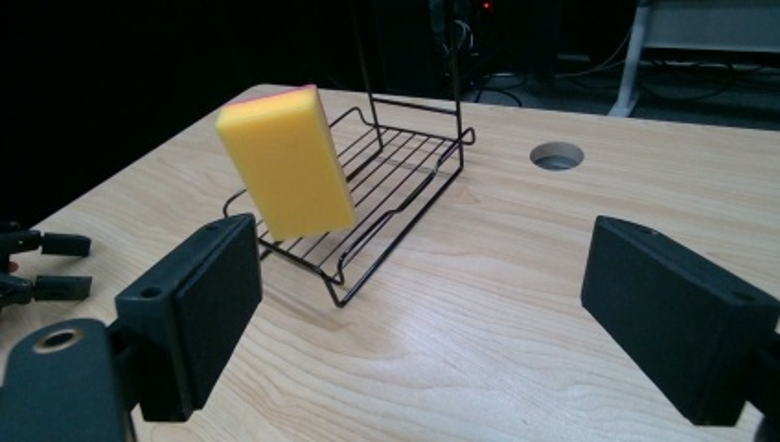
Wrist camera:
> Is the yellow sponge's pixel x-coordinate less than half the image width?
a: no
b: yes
b
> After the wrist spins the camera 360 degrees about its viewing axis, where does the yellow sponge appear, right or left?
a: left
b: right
a
